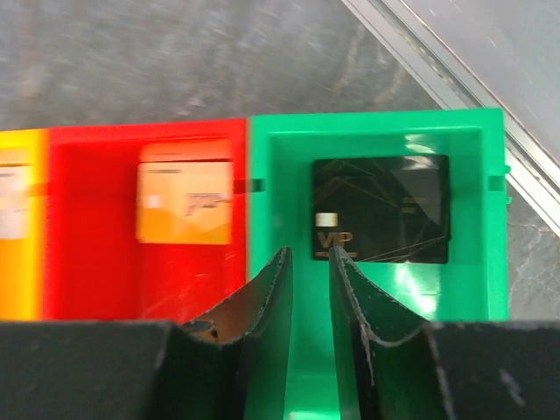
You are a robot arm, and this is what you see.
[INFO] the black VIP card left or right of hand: right
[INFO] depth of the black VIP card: 24 centimetres
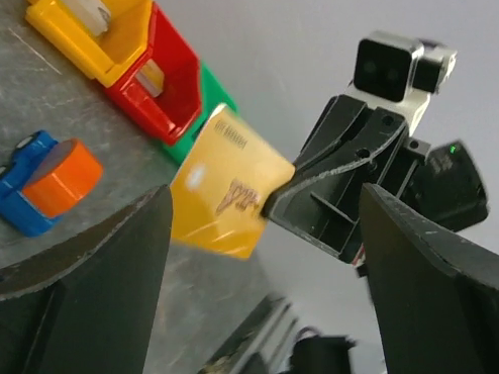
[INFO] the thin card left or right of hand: left
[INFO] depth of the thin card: 20 centimetres
